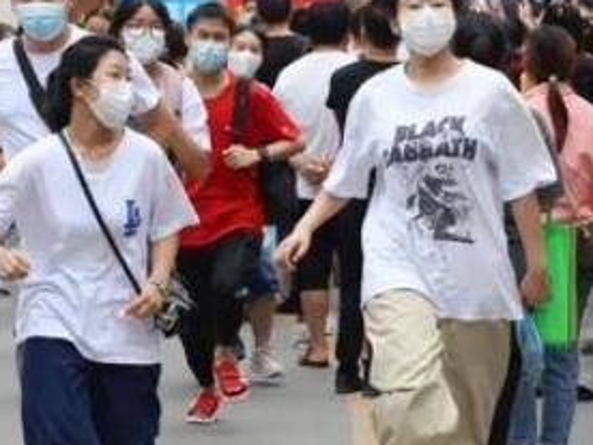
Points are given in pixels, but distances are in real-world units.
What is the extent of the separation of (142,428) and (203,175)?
6.35ft

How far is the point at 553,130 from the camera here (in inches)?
431

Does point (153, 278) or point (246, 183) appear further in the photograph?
point (246, 183)

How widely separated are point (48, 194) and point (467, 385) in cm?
143

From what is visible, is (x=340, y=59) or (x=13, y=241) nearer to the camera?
(x=13, y=241)

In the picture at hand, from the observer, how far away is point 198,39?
44.9 feet

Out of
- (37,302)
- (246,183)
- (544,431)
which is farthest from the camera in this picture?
(246,183)

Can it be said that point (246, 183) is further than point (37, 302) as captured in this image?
Yes

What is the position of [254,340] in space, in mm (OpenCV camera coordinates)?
(-211, 595, 14835)

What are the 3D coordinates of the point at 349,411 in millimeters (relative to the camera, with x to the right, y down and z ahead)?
(241, 865, 13462)

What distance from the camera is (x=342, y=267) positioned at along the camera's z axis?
13600 mm

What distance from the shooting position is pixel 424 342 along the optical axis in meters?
8.83

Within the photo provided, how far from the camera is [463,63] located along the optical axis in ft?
30.3

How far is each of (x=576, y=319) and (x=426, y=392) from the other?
7.77 ft

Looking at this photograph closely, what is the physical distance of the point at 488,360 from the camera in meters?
9.16

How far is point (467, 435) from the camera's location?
907cm

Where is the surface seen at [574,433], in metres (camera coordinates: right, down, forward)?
(1.22, 0.92, 12.87)

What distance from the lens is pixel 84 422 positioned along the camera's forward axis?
877 centimetres

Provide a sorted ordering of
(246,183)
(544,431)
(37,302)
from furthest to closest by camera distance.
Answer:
1. (246,183)
2. (544,431)
3. (37,302)

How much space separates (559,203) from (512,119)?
5.49 ft

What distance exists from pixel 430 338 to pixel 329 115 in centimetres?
539

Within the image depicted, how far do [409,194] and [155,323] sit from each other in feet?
2.86

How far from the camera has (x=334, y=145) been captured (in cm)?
1431
